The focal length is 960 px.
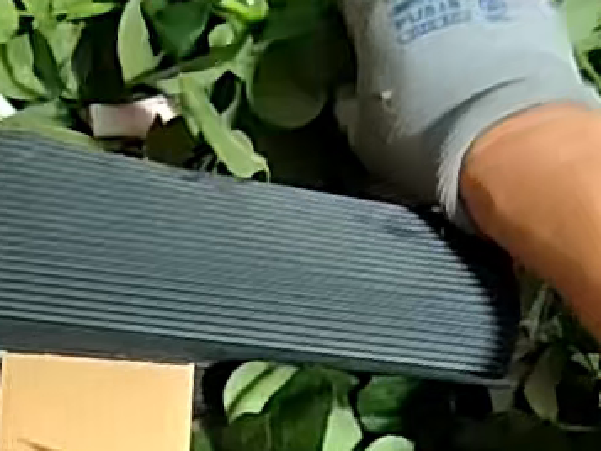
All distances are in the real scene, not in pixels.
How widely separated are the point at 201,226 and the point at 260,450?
88mm

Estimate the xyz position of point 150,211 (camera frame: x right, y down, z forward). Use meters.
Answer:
(-0.057, -0.005, 0.358)

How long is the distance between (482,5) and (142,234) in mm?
162

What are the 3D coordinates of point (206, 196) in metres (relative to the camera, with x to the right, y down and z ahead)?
(-0.037, -0.010, 0.367)

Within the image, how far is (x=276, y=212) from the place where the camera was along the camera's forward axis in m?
0.373

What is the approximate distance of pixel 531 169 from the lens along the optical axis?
1.152 ft

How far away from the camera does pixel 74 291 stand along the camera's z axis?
0.348m

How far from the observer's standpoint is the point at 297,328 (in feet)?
1.202

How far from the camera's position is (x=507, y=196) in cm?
35.4

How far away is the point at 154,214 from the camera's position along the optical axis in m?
0.359

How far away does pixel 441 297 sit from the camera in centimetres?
37.1

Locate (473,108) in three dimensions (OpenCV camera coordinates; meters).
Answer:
(0.060, -0.041, 0.378)

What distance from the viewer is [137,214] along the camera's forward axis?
0.357 metres

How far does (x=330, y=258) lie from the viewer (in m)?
0.369
